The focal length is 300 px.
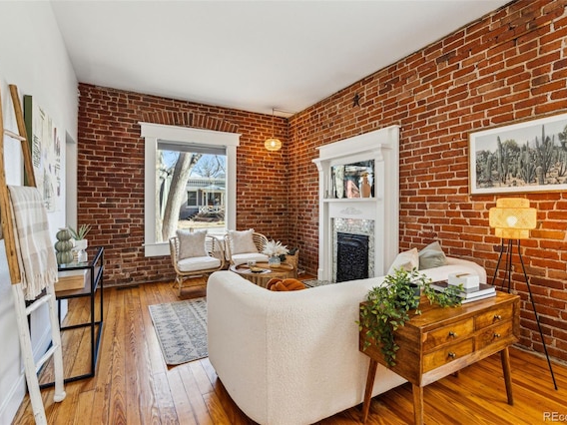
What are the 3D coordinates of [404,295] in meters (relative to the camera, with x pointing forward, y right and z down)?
(1.53, 0.62, 0.42)

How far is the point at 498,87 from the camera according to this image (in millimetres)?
2641

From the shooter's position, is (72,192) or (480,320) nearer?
(480,320)

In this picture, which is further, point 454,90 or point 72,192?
point 72,192

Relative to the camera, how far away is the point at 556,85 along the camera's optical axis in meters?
2.28

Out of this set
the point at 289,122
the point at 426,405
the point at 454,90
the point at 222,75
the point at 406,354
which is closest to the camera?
the point at 406,354

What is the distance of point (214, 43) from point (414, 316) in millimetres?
3237

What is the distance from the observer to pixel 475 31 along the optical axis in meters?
2.81

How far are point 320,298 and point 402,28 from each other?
2.81 m

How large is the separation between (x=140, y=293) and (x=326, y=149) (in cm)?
348

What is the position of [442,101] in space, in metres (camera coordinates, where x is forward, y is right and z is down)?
(3.12, 1.66, -1.16)

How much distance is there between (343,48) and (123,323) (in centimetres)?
379

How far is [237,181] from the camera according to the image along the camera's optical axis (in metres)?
5.52

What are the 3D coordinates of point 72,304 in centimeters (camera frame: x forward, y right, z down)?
(377, -259, 113)

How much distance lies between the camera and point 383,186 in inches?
145

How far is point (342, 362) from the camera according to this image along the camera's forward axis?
5.51ft

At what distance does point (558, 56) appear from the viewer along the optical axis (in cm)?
228

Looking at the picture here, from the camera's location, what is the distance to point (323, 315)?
5.27 ft

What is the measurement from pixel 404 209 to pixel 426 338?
2394mm

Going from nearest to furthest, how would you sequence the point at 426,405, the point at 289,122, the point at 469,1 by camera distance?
the point at 426,405, the point at 469,1, the point at 289,122

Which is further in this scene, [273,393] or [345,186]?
[345,186]

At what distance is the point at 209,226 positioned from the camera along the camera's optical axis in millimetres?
5438

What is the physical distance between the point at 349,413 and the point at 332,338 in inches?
21.9
